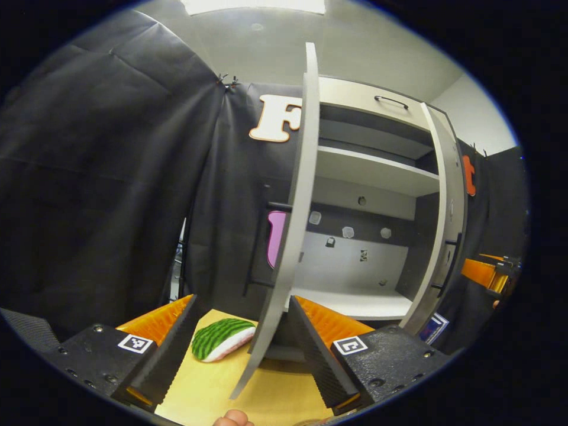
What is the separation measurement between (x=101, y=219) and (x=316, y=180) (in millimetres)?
722

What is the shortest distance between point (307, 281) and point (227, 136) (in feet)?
2.605

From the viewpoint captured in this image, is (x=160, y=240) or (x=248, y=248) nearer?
(x=160, y=240)

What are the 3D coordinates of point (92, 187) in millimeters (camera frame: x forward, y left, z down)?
(261, 430, -72)

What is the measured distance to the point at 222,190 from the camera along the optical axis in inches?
30.36

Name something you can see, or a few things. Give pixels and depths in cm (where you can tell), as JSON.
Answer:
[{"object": "grey cabinet", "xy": [372, 171], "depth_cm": 53.5}, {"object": "wooden table", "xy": [206, 397]}]

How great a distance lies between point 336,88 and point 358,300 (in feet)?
2.435

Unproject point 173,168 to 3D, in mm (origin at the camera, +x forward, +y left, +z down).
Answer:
(555, 373, -181)

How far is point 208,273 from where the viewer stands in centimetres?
74.1

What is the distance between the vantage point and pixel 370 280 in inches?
25.76

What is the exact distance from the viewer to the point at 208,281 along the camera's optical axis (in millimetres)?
750

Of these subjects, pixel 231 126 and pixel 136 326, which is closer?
pixel 136 326

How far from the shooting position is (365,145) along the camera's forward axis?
2.246 feet

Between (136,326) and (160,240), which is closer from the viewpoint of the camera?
(136,326)

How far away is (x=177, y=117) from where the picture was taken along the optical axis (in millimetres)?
505

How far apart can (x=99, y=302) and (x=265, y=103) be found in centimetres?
114.3

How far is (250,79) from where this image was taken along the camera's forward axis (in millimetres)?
850

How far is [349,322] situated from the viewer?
0.094 m
